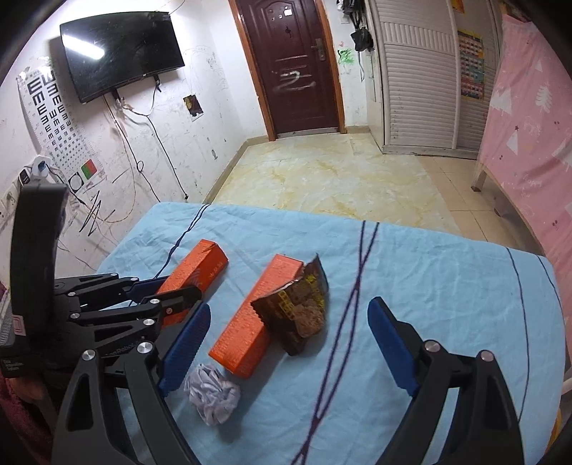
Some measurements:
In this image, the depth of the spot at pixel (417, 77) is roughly 114.2 cm.
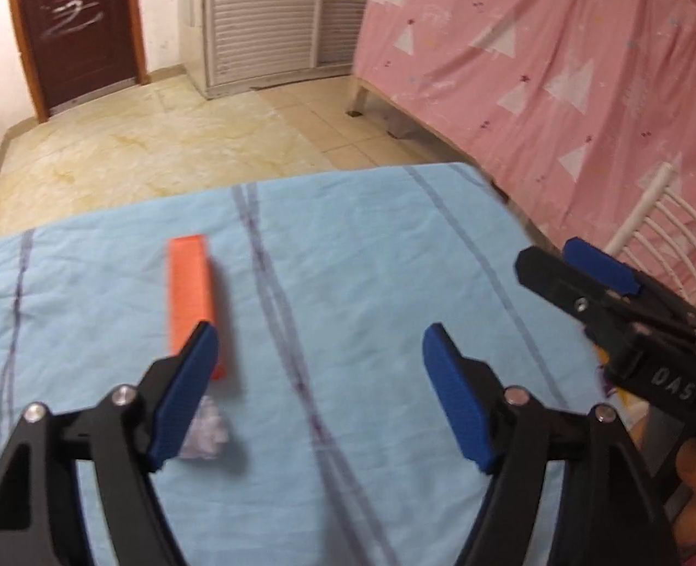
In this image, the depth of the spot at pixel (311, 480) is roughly 15.6 cm.
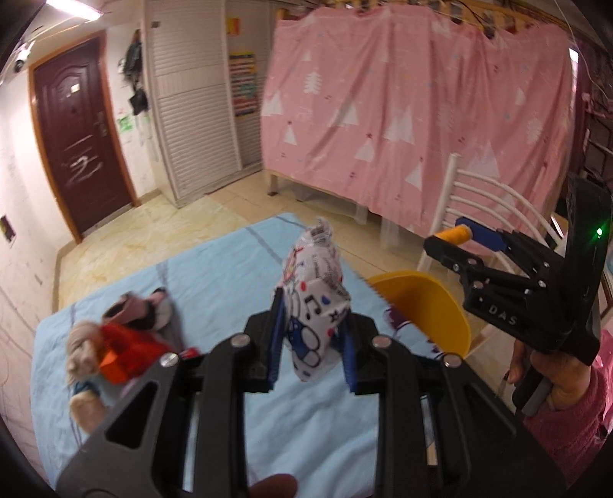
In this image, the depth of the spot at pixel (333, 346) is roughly 9.7 cm.
